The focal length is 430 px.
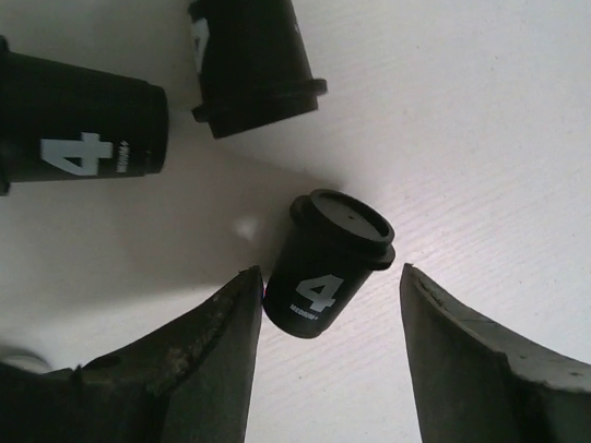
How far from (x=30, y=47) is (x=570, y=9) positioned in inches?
6.91

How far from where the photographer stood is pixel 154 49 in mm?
118

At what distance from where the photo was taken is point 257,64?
0.10 meters

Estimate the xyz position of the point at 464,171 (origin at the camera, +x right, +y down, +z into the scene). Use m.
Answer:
(0.065, -0.019, 0.161)

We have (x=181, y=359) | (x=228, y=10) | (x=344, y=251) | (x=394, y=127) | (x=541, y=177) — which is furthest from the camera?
(x=541, y=177)

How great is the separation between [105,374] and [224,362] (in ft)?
0.10

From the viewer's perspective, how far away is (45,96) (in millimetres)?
90

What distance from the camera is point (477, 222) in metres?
0.17

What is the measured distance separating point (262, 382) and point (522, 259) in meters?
0.12

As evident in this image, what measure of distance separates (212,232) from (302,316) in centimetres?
4.0

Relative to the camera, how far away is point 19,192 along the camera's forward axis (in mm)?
121

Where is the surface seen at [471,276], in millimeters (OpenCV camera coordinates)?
(75, 24, 181)

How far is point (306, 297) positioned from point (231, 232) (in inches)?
1.36

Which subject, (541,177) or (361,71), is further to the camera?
(541,177)

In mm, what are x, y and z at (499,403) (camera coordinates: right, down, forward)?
(31, 28, 65)

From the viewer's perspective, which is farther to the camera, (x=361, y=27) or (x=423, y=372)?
(x=361, y=27)

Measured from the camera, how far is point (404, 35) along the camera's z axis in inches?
5.35

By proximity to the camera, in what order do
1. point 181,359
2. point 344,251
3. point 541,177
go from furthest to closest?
point 541,177 > point 344,251 > point 181,359

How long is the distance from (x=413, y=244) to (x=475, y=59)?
0.232 ft

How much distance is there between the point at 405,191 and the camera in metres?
0.16

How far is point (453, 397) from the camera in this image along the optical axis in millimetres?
85

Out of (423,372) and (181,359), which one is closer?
(181,359)

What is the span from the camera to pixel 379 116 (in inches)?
5.64
